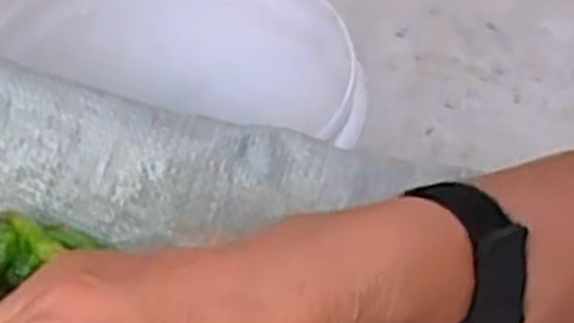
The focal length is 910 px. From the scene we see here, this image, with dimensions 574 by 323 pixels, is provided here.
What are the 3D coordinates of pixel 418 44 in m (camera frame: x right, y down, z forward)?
(0.195, -0.178, 1.418)

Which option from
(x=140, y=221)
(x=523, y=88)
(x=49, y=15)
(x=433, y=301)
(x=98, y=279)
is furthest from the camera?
(x=523, y=88)

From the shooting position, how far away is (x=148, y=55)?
702 mm

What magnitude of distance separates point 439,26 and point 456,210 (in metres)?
1.155

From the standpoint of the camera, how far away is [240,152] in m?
0.483

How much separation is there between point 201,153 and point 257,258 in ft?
0.645

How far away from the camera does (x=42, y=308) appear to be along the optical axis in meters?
0.253

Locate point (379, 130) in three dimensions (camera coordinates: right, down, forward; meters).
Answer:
(0.123, -0.042, 1.275)

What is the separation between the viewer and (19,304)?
0.856ft

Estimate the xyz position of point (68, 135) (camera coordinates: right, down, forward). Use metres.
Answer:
(-0.114, -0.013, 0.464)

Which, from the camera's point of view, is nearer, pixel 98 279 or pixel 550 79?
pixel 98 279

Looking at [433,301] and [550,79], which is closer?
[433,301]

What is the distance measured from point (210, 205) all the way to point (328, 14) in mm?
221

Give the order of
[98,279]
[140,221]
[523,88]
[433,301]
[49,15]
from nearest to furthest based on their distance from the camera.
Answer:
[98,279] < [433,301] < [140,221] < [49,15] < [523,88]

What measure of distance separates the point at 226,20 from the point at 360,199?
0.849 ft

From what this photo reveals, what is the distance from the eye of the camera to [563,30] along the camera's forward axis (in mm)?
1489

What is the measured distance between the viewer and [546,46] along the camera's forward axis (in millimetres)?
1447

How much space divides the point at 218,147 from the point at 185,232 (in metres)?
0.048

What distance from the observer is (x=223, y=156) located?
0.477 m

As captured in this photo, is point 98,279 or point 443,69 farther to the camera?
point 443,69

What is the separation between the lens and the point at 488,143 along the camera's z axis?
1311mm

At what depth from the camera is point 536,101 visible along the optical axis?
1.377m

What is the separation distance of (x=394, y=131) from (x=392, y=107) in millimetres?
38
